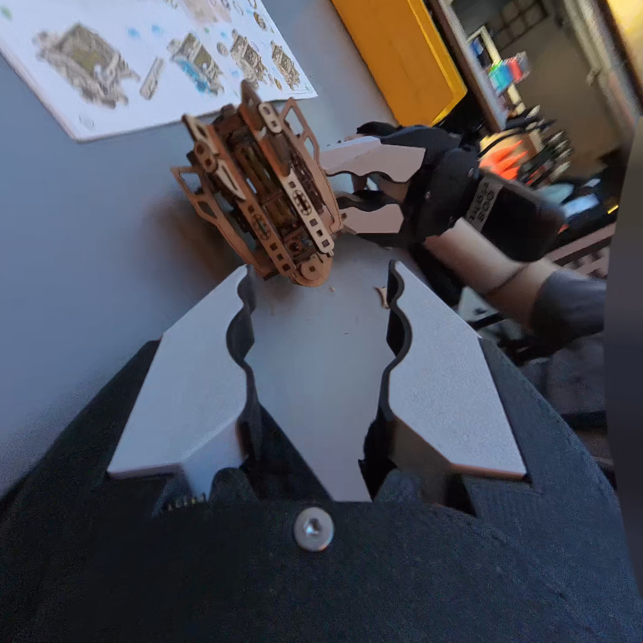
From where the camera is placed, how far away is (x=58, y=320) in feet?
0.463

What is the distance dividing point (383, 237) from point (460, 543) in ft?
0.807

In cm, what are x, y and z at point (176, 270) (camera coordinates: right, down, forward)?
(-8.0, -3.0, 18.6)

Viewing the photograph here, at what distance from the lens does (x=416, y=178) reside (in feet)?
0.843

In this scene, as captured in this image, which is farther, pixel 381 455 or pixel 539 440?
pixel 381 455

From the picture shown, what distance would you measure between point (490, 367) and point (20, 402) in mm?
159

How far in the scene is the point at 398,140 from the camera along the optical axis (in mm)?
222

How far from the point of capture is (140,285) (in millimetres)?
169

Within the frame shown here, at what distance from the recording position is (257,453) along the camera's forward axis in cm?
16.5

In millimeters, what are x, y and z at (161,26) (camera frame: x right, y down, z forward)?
(-111, -207, 218)

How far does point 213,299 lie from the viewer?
0.109 m

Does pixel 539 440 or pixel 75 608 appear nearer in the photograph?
pixel 75 608

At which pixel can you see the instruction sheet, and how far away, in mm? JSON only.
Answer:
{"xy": [96, 13], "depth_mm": 188}

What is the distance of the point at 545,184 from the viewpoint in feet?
14.943

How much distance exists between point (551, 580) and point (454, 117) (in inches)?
97.55

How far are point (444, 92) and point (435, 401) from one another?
62.4cm

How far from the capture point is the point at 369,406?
275 mm

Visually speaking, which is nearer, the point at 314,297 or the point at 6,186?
the point at 6,186
